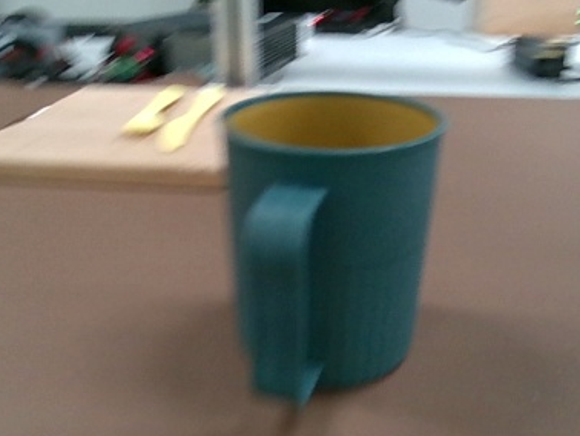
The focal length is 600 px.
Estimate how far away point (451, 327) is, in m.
0.267
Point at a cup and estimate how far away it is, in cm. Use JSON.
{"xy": [332, 169], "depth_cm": 18.4}
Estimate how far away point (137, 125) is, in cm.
48.0
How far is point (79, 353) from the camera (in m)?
0.252
